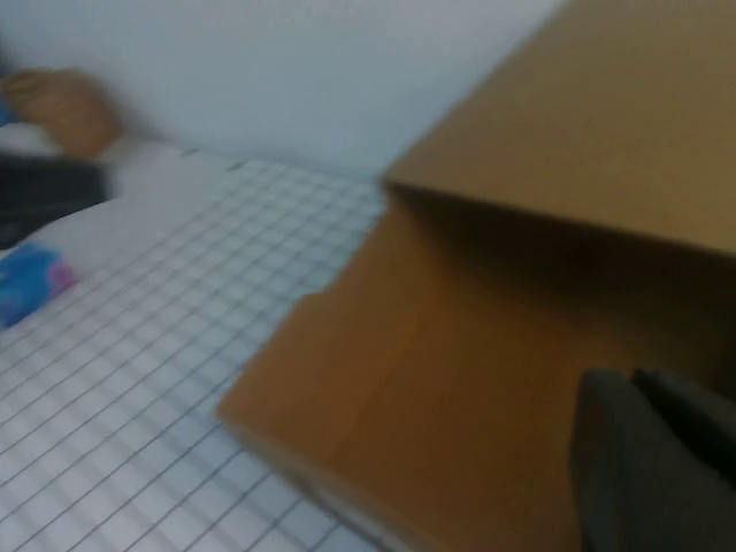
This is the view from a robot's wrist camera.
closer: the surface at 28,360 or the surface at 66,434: The surface at 66,434
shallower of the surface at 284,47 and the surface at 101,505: The surface at 101,505
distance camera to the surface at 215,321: 0.77 m
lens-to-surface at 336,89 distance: 0.77 m
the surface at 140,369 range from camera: 0.73 m
